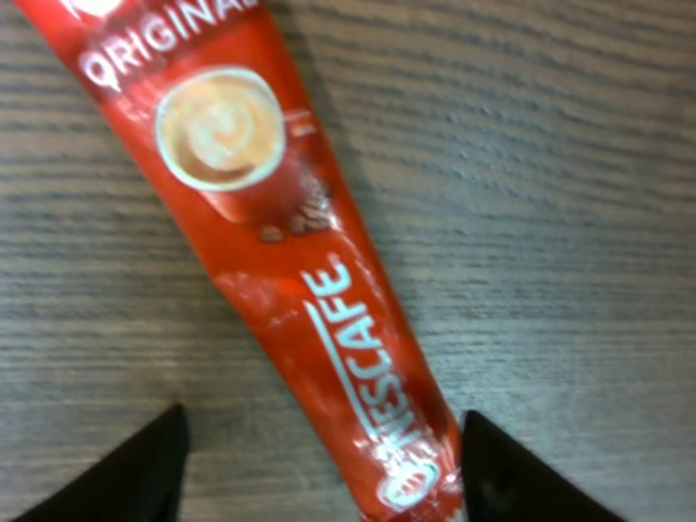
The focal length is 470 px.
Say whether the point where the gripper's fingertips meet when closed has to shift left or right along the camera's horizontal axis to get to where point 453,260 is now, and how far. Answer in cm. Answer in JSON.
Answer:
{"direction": "right", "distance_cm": 2.7}

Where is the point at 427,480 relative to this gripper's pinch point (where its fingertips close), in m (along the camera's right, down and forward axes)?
(0.022, 0.011, 0.004)

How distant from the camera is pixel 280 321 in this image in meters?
0.080

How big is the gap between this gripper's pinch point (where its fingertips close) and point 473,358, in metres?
0.040

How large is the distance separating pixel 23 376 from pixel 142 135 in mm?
52

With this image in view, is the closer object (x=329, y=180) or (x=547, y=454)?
(x=329, y=180)

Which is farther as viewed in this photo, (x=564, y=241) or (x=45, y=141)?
(x=564, y=241)

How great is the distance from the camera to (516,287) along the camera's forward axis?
4.18 inches

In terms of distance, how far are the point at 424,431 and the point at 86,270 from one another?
71mm

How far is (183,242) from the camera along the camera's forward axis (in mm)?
81

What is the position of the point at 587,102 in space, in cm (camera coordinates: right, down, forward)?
(4.7, -3.1, 9.3)

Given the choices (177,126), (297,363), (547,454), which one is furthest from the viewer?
(547,454)

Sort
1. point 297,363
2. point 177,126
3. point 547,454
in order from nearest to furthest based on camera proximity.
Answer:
point 177,126, point 297,363, point 547,454

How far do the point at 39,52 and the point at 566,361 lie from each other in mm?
125

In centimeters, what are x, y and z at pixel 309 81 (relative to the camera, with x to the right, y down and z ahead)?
(-0.6, -3.0, 7.7)

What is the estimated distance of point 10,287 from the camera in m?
0.076

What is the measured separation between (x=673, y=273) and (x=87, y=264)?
13.0 cm

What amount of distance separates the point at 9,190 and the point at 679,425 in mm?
178

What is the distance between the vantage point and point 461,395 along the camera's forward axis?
11.4 centimetres

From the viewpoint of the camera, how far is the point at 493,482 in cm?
7.5

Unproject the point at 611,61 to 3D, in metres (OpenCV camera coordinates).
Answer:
(0.050, -0.038, 0.092)

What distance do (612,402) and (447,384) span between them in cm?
5.3

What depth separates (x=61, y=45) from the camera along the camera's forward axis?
0.059m

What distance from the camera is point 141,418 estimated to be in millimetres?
92

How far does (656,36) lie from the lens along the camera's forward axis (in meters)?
0.092

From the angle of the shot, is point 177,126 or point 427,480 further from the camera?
point 427,480

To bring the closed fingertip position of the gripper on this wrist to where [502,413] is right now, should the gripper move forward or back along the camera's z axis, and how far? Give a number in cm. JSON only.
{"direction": "forward", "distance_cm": 2.6}
